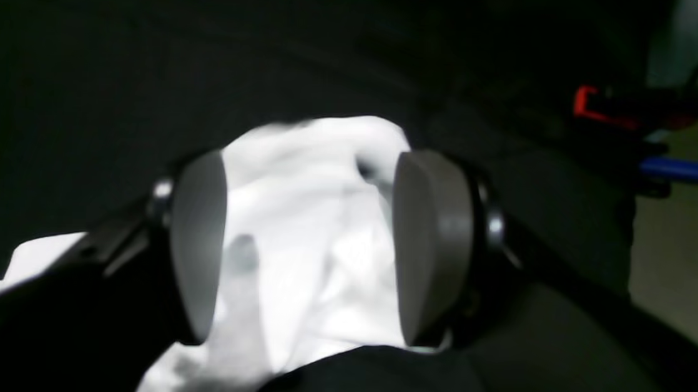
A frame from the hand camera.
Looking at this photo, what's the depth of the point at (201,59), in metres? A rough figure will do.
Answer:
0.36 metres
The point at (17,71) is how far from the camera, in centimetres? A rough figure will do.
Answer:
34 centimetres
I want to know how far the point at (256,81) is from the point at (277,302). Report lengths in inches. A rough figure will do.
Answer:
7 inches
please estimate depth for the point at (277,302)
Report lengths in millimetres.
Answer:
285 millimetres
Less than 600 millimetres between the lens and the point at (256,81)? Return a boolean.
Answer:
True
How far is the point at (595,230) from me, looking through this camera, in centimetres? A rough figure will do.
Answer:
36 centimetres
